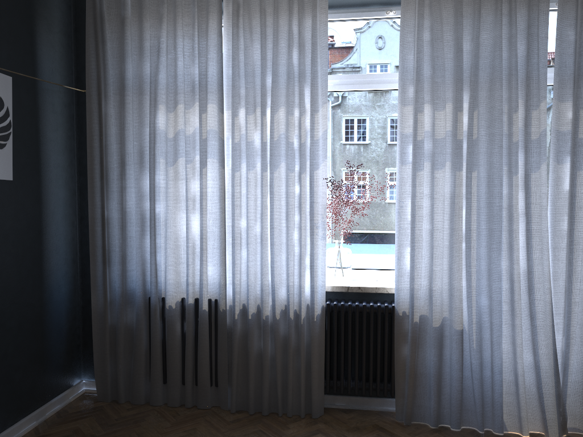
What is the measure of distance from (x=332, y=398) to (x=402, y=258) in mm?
1091

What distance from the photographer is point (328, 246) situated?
141 inches

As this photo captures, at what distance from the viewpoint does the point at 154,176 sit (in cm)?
333

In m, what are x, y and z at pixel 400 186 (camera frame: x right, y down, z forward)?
(0.67, -0.24, 3.10)

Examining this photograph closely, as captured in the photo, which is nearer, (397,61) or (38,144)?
(38,144)

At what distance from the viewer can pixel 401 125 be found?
308 centimetres

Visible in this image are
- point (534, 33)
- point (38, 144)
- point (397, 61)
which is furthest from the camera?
point (397, 61)

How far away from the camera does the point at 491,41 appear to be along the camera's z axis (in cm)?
297

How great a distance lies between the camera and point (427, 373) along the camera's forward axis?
3142 mm

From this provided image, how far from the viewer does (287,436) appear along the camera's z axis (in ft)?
9.84

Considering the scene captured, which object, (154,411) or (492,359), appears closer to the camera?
(492,359)

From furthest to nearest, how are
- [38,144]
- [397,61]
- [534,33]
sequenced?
[397,61], [38,144], [534,33]

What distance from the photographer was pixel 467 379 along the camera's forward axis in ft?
10.2

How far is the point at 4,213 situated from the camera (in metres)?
2.89

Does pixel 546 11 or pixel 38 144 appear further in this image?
pixel 38 144

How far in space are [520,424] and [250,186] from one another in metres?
2.18

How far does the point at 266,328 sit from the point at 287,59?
170 cm

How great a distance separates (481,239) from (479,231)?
0.17 ft

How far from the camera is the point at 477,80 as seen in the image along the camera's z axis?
2.97m

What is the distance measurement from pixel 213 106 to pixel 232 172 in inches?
18.0

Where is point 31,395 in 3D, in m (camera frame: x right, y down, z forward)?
(-1.62, 1.05, 3.14)

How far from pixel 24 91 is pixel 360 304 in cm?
245

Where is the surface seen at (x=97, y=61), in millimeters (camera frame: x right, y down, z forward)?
(-1282, -1091, 3328)
